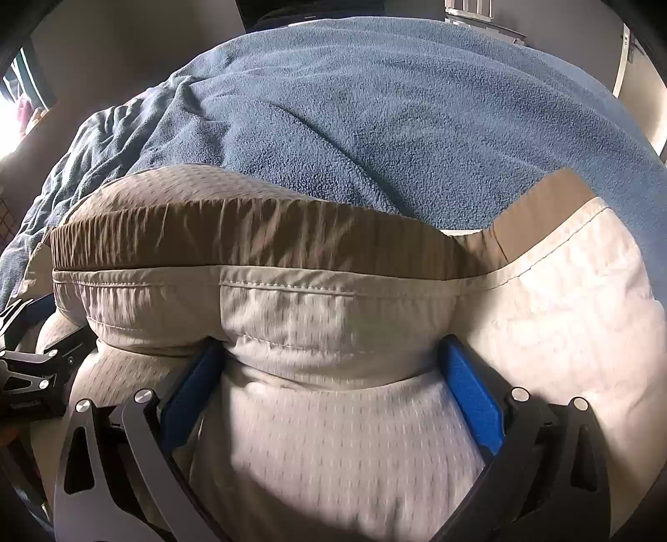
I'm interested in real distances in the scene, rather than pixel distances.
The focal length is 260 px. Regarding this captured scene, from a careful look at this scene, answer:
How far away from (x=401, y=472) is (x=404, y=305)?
0.209 feet

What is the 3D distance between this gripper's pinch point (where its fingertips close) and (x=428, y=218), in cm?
9.5

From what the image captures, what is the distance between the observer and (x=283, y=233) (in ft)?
0.280

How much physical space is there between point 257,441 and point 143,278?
77 millimetres

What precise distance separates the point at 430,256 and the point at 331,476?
91 mm

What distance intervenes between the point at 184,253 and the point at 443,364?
0.383ft

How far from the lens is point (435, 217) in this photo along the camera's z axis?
0.494 ft

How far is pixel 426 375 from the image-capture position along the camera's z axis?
0.102 meters

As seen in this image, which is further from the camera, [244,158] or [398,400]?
[244,158]

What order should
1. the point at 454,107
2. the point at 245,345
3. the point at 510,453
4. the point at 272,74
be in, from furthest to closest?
the point at 272,74 > the point at 454,107 > the point at 245,345 > the point at 510,453

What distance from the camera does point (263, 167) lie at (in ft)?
0.601

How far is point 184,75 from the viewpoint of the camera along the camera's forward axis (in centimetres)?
32.8

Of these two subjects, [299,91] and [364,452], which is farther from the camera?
[299,91]

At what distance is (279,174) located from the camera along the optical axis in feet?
0.580

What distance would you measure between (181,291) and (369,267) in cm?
7.2

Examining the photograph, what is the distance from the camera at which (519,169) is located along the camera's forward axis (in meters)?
0.138

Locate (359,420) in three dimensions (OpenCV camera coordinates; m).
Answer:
(0.010, 0.055, 0.085)

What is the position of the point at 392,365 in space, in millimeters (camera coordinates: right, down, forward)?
(24, 37, 99)

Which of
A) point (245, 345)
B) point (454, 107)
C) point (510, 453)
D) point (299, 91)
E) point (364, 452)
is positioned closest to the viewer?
point (510, 453)

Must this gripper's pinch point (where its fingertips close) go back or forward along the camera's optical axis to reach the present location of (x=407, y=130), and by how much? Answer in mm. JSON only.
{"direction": "forward", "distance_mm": 40}

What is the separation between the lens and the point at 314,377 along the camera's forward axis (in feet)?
0.306

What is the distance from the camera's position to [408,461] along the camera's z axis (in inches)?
2.79

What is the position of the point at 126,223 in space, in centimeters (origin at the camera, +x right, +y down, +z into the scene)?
(-8.4, -2.0, 7.9)

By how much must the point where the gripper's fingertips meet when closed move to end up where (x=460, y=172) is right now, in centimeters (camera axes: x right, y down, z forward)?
(8.4, -10.4, 1.9)

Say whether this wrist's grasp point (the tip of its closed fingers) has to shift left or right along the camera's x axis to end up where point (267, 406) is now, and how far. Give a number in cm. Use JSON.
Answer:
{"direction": "left", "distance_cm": 2.7}

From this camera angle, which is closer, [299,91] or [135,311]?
[135,311]

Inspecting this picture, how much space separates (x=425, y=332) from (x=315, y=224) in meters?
0.064
